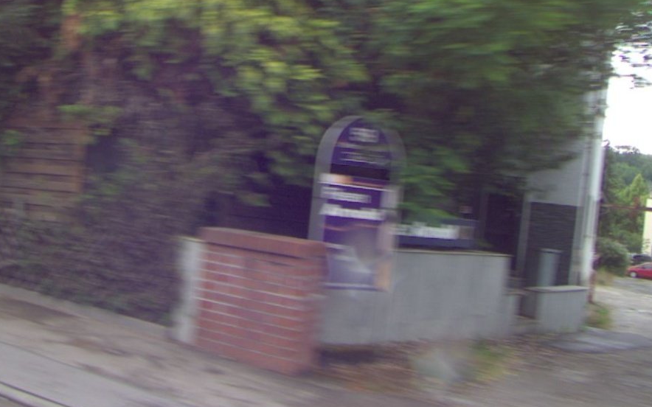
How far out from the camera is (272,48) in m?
6.84

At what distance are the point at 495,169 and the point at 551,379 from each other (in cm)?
241

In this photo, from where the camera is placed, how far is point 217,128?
678 cm

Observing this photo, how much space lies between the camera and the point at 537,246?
16509 mm

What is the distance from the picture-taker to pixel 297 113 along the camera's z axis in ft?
22.6

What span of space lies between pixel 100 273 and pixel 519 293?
10.5m

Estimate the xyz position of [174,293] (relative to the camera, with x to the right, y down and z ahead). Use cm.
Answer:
(-139, 80, 660)

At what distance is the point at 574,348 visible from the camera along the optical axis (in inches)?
509

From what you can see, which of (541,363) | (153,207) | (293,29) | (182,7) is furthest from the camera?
(541,363)

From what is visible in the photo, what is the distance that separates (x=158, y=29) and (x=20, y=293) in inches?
119

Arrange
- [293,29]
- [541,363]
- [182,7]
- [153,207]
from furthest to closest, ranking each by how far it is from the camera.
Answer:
1. [541,363]
2. [293,29]
3. [153,207]
4. [182,7]

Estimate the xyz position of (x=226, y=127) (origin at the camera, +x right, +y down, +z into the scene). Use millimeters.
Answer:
(-930, -686, 6727)

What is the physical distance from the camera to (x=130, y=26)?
658cm

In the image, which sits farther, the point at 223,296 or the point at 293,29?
the point at 293,29

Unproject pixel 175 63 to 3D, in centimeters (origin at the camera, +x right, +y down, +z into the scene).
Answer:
(-138, -125, 654)

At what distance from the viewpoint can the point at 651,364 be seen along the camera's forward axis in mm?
12562

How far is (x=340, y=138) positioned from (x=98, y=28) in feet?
8.42

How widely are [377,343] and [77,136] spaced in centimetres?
432

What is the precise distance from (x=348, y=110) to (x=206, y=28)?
1.64 m

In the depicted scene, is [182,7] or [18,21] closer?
[182,7]

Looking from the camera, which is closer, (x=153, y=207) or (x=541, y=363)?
(x=153, y=207)

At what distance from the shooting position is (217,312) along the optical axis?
21.1 ft

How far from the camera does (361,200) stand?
24.5ft
